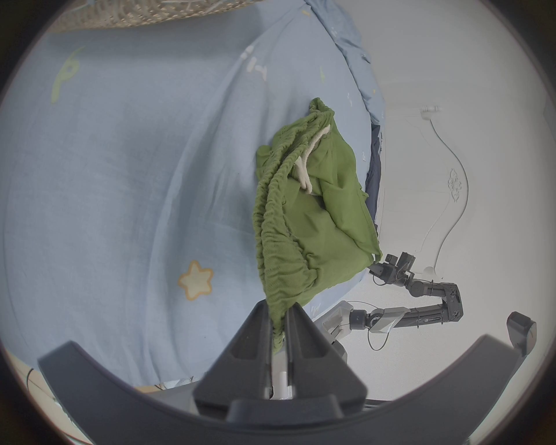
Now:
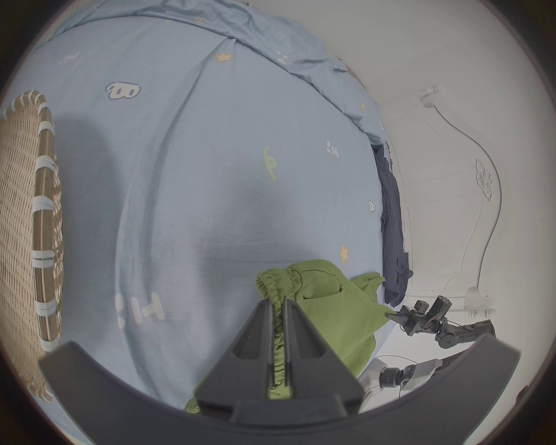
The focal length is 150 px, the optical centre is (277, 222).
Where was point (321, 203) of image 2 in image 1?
[340, 118]
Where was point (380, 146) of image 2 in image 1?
[377, 126]
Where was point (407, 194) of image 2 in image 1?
[386, 178]
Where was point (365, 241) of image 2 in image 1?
[357, 173]
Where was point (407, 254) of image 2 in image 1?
[376, 226]
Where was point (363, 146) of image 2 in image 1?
[366, 118]
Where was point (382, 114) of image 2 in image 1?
[384, 113]
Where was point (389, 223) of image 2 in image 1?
[372, 180]
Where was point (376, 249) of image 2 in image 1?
[362, 188]
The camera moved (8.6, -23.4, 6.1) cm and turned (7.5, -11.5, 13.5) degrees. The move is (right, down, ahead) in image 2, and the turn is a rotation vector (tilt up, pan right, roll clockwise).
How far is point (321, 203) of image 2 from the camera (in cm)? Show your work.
Same point in image 1: (340, 118)
Lens distortion: too large to triangulate
Estimated depth ≈ 26.6 cm
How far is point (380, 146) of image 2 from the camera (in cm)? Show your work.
Same point in image 1: (377, 126)
Lens distortion: too large to triangulate
Estimated depth ≈ 53.2 cm
